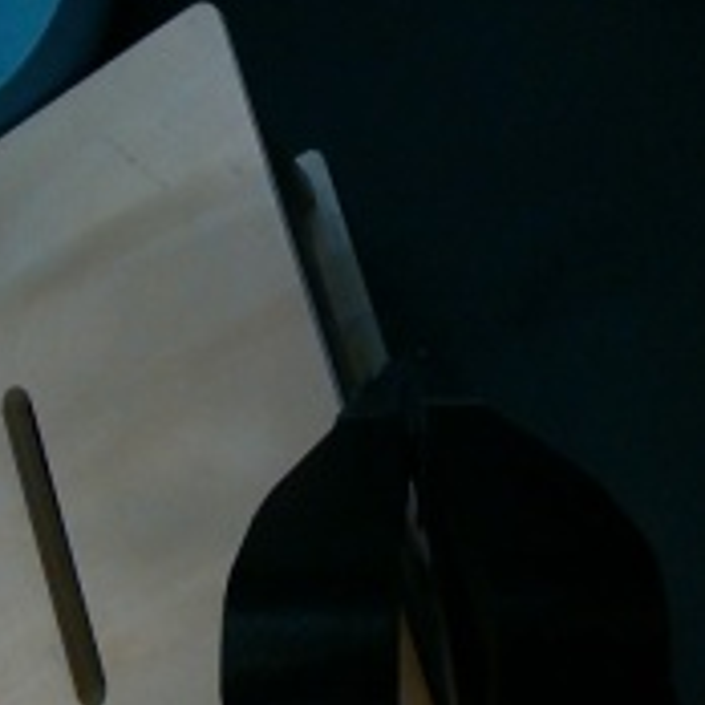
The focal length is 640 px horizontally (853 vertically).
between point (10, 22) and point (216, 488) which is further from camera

point (10, 22)

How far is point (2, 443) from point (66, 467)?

1.7 centimetres

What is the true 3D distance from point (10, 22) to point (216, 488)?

19.8 centimetres

